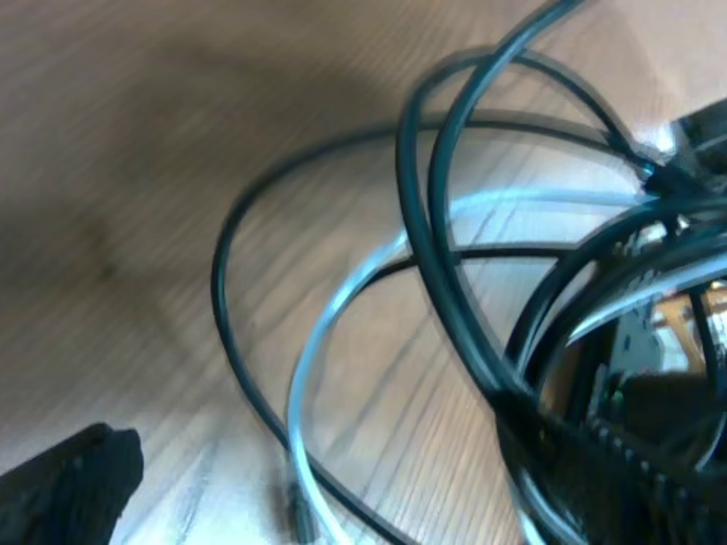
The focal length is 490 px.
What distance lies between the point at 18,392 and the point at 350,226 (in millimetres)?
170

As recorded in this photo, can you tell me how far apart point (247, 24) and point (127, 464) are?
24.2 centimetres

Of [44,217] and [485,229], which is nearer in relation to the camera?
[44,217]

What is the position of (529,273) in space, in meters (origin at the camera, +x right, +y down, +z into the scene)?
(0.124, 0.001, 0.373)

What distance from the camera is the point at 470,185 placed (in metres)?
0.35

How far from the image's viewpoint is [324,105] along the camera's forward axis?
283 mm

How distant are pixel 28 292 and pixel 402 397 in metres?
0.18

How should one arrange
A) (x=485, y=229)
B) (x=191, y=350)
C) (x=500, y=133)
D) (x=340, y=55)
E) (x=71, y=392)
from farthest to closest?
(x=500, y=133)
(x=485, y=229)
(x=340, y=55)
(x=191, y=350)
(x=71, y=392)

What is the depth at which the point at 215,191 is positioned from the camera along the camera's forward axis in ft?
0.74

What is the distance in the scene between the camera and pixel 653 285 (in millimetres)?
145

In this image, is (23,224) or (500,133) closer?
(23,224)

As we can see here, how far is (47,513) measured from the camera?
67 millimetres

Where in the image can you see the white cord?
(321, 323)

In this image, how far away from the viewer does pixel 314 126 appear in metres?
0.27

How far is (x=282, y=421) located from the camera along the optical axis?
0.723ft

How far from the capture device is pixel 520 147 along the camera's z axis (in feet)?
1.35

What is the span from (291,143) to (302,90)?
0.119 feet

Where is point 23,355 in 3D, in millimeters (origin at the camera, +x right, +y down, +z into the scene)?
(-118, 29, 166)
